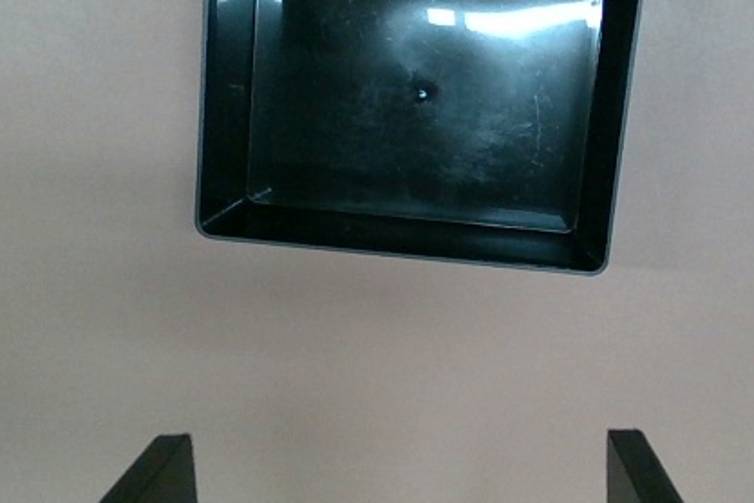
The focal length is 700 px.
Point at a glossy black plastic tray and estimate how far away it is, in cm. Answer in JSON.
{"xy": [416, 93], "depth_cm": 62.2}
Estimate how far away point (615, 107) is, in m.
0.554
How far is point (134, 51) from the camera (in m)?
0.626
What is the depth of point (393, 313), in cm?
65.6
